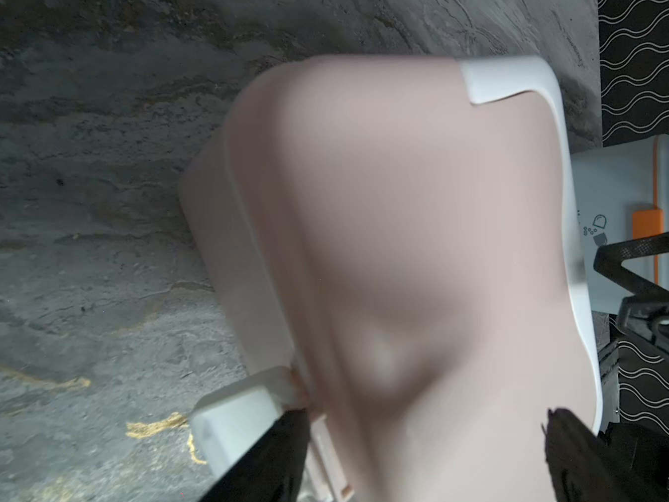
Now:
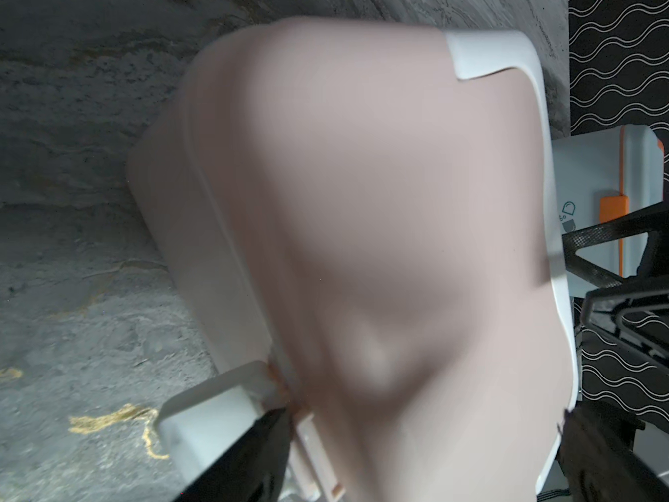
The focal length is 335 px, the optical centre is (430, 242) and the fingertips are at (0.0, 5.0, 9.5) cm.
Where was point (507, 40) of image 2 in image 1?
[523, 64]
